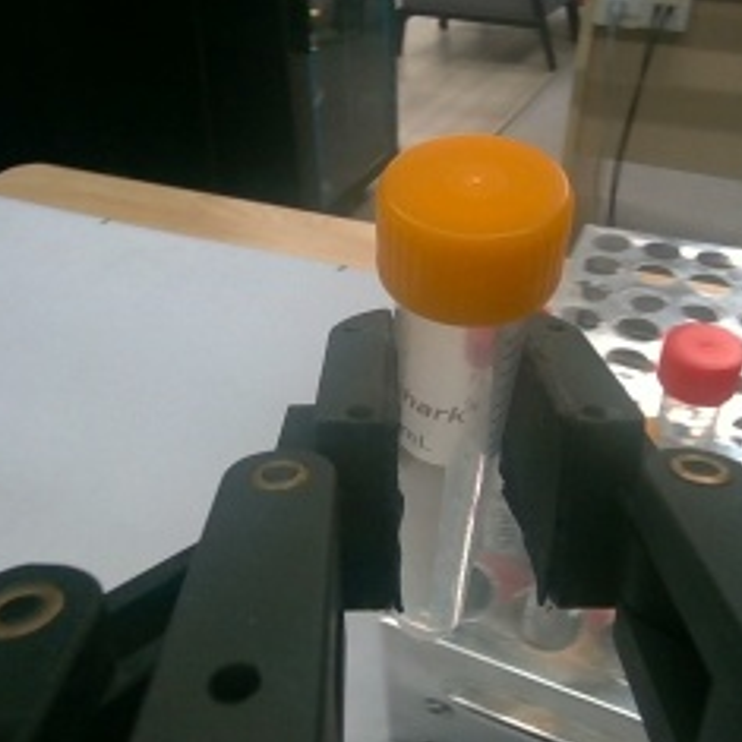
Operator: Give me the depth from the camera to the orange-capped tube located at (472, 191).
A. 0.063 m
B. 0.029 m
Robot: A
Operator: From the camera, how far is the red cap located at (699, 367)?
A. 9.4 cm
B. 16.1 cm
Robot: B
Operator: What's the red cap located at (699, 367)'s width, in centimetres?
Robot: 1.8 cm
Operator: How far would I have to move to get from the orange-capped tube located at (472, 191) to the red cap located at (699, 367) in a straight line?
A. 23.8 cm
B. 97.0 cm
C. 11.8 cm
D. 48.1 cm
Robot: C
